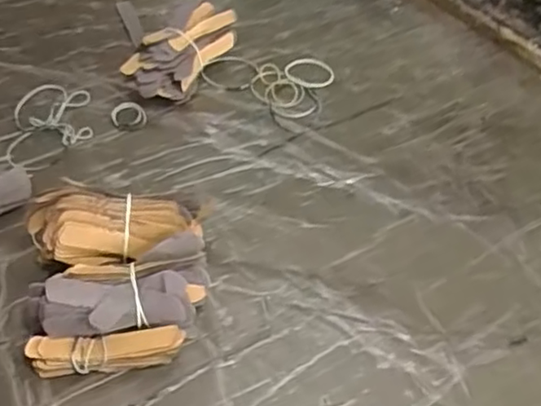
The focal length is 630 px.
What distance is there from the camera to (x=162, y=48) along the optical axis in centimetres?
57.1

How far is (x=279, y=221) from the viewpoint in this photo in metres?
0.513

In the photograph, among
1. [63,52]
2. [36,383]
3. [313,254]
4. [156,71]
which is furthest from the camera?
[63,52]

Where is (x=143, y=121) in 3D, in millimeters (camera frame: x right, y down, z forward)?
(-117, -75, 572)

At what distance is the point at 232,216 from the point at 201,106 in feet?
0.445

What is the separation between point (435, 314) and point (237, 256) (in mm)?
148

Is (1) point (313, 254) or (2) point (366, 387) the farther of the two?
(1) point (313, 254)

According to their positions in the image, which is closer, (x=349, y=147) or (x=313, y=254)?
(x=313, y=254)

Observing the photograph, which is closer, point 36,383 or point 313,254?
point 36,383

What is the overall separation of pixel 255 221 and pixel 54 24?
1.088 feet

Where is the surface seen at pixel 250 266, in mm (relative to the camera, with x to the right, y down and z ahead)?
(-16, 48, 479)

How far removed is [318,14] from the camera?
0.719 meters

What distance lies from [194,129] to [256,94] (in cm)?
8.1

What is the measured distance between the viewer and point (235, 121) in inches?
22.84

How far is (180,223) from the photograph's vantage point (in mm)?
441

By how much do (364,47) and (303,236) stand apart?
0.898ft

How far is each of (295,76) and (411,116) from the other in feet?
0.387

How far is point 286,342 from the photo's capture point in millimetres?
441

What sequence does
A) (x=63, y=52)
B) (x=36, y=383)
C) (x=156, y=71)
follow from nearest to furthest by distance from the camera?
(x=36, y=383), (x=156, y=71), (x=63, y=52)

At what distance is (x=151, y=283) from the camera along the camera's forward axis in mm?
405

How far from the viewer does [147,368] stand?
1.357 feet

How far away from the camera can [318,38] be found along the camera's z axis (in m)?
0.683

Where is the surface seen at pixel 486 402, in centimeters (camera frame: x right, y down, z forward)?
(13.7, 12.9, 42.6)
